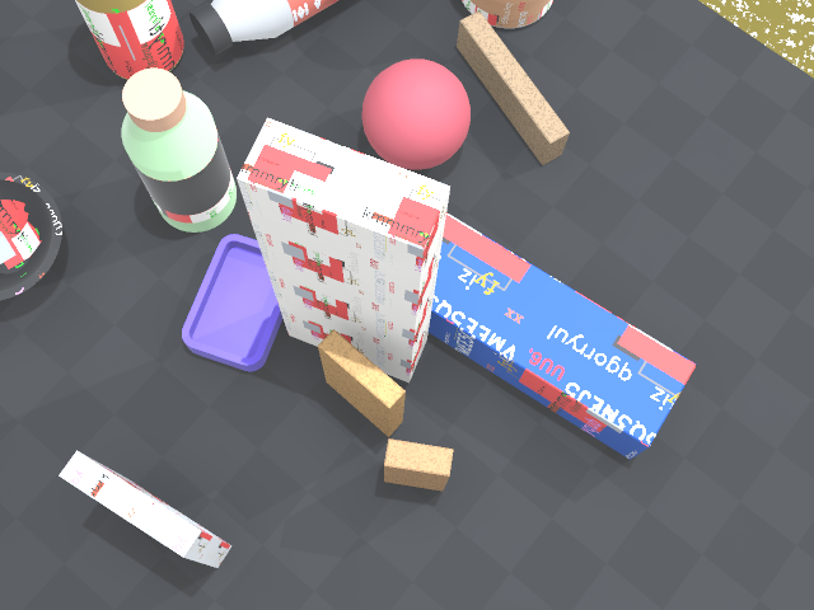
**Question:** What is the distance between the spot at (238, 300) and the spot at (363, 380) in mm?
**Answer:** 129 millimeters

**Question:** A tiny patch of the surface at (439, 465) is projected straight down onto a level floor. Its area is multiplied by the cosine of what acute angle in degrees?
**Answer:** 1°

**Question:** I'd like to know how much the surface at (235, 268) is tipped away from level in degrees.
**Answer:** 0°

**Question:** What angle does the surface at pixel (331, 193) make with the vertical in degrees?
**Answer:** 90°

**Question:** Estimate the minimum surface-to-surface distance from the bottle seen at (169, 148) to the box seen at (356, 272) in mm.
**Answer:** 72 millimeters

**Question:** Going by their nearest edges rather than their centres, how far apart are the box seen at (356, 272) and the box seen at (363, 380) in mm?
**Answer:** 7 millimeters

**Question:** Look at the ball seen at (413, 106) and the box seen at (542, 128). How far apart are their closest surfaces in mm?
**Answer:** 27 millimeters

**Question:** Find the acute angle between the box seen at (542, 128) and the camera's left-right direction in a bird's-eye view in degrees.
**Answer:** 58°

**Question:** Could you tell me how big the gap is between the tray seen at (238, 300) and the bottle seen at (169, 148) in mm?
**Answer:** 15 millimeters

